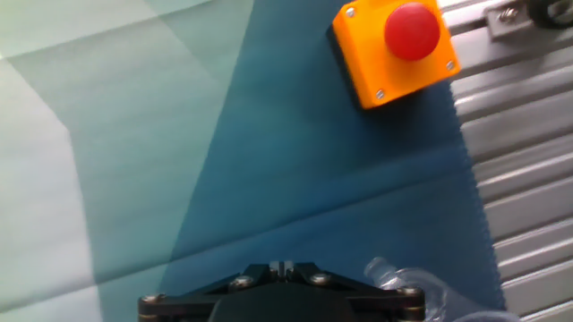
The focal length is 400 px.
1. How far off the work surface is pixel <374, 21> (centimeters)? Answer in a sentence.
Relative to the work surface, the height of pixel <374, 21> is 6.4 cm.
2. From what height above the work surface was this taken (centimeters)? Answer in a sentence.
The lens's height over the work surface is 36.4 cm.
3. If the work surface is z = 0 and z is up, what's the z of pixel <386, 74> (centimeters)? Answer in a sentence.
Measured up from the work surface, pixel <386, 74> is at 6.5 cm.
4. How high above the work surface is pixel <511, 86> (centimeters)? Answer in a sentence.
Measured up from the work surface, pixel <511, 86> is at 0.0 cm.
